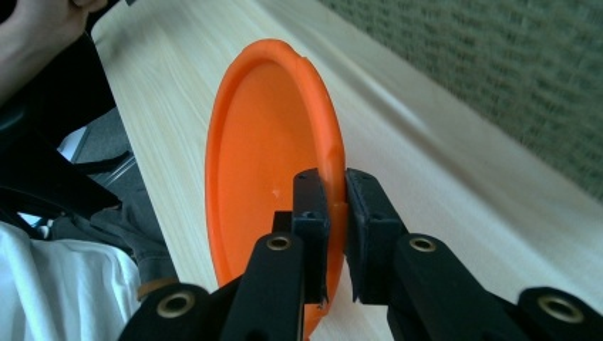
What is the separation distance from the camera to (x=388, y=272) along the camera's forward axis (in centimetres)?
7.5

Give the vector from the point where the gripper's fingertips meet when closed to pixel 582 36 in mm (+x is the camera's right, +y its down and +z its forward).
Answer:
(95, -56, 2)

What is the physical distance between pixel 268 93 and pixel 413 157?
0.105m

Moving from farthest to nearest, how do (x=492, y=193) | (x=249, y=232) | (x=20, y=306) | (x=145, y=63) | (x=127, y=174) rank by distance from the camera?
(x=127, y=174), (x=145, y=63), (x=20, y=306), (x=249, y=232), (x=492, y=193)

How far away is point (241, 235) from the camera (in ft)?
0.705

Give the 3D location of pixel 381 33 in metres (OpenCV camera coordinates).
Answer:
(0.063, -0.108, 0.242)

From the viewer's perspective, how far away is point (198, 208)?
26.4 cm

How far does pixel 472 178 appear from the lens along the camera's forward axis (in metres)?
0.189

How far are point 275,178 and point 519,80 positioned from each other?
139mm

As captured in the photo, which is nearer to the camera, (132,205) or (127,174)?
(132,205)

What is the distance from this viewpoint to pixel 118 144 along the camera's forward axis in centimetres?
148.3

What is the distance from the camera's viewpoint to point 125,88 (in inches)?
15.00

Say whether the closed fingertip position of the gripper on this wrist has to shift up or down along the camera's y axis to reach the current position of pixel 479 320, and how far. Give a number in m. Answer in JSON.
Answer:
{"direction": "down", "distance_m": 0.017}

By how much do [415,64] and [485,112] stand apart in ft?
0.206

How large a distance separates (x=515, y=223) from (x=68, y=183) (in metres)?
0.591

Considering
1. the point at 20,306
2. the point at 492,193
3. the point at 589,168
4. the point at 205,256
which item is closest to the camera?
the point at 589,168

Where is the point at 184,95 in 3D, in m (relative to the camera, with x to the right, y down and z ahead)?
(-0.126, -0.080, 0.332)

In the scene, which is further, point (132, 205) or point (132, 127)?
point (132, 205)

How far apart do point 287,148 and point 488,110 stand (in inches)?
4.96

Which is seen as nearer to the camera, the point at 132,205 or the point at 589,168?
the point at 589,168

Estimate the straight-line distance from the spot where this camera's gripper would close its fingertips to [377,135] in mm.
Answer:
126

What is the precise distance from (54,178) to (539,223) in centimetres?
59.7

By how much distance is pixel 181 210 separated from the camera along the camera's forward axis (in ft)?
0.887

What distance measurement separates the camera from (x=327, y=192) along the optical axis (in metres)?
0.094

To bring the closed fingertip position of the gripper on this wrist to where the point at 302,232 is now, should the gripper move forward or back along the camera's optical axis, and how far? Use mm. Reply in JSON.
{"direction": "back", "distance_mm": 37}

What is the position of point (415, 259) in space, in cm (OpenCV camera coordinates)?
(2.4, 1.8, 6.3)

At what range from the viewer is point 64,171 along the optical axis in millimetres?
487
